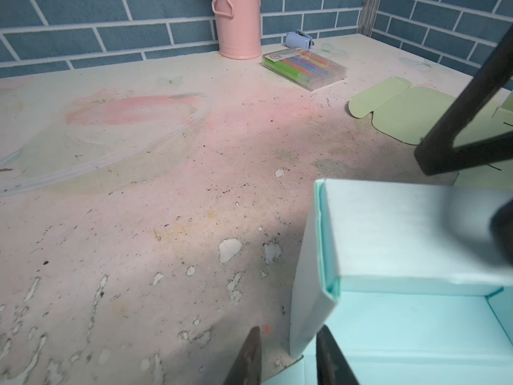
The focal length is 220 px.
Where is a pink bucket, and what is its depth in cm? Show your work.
Pixel: (239, 28)
Edges: (216, 29), (260, 29)
Span in the image = 260 - 216 = 44 px
Actual span ≈ 8.8 cm
Depth = focal length · actual span / span in the image = 220 · 8.8 / 44 = 44.0 cm
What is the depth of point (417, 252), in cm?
6.7
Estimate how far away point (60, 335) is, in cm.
13.7
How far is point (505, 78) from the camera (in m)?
0.087
